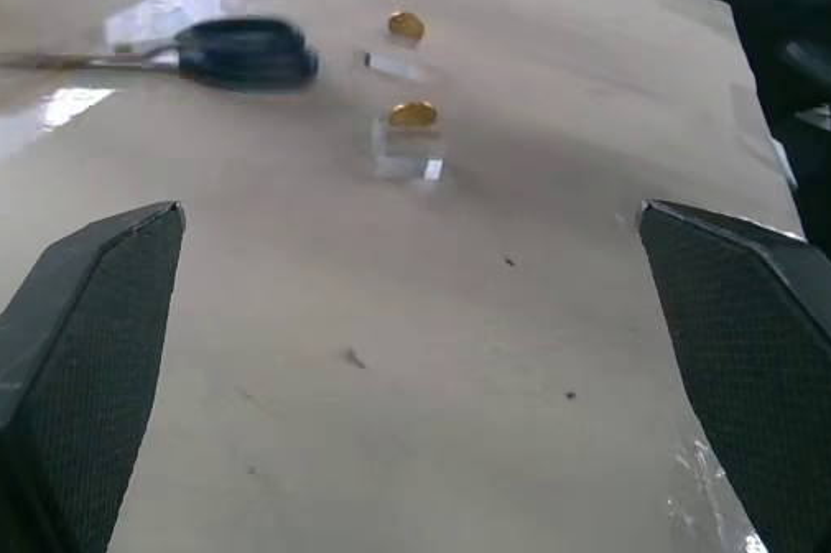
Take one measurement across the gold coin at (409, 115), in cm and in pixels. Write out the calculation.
Physical size ≈ 2.2 cm
Edges: (389, 115), (436, 115)
Size in the image = 436 - 389 = 47 px
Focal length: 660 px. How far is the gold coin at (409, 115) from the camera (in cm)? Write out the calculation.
Depth = focal length · physical size / size in the image = 660 · 2.2 / 47 = 30.9 cm
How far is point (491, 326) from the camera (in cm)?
23.3
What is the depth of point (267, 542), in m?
0.16
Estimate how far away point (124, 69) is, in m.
0.34
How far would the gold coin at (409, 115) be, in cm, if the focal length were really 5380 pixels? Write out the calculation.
Depth = focal length · physical size / size in the image = 5380 · 2.2 / 47 = 251.8 cm
